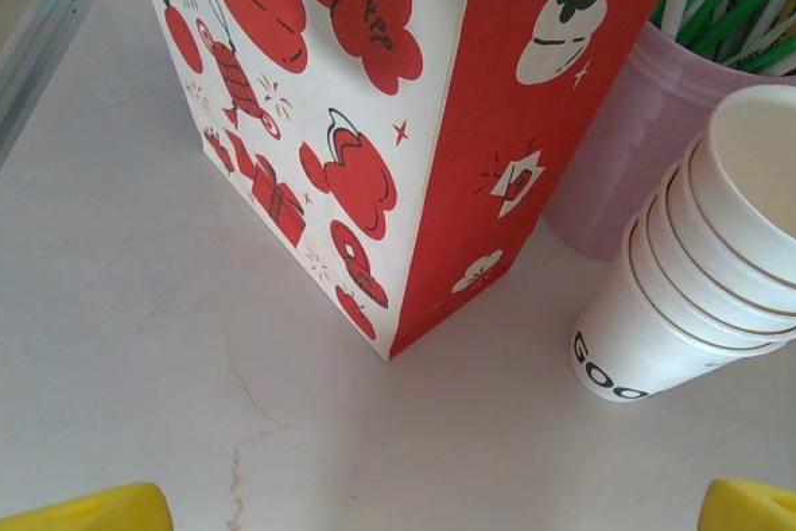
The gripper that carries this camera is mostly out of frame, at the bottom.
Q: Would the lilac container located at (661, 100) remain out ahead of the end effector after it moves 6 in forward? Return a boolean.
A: True
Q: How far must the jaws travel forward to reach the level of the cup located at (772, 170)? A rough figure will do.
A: The cup located at (772, 170): 5 in.
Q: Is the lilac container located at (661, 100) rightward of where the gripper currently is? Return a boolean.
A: True
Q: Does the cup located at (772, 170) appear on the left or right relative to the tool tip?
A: Right, no doubt.
